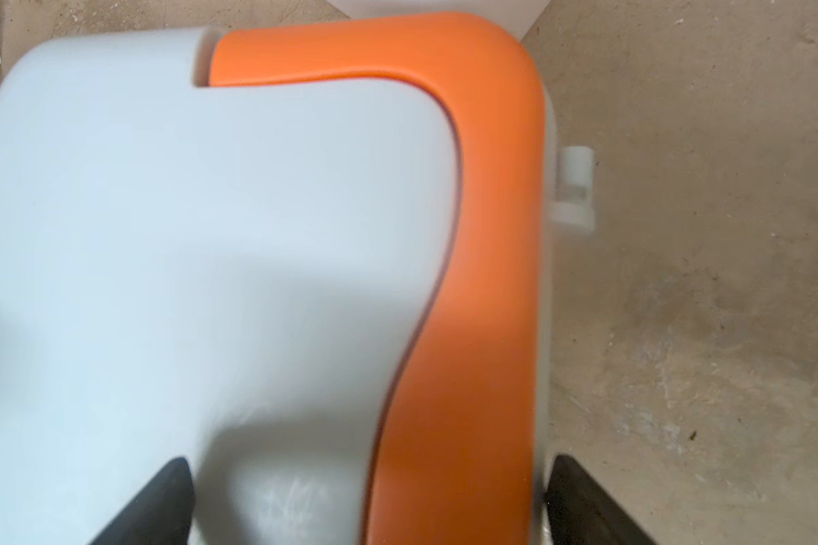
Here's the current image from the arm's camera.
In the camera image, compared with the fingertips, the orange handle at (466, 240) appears higher.
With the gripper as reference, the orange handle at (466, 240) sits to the right.
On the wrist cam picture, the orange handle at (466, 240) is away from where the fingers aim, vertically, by 1.8 inches up.
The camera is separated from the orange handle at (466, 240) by 3.5 inches.
